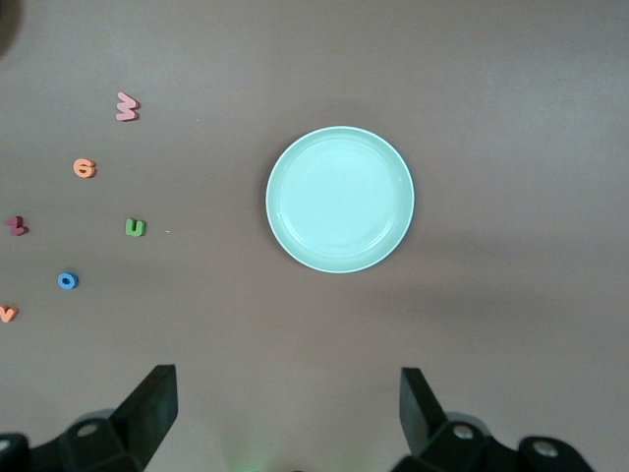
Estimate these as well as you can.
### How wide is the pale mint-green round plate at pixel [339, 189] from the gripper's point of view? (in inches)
7.8 inches.

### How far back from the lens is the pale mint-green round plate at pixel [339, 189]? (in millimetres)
525 millimetres.

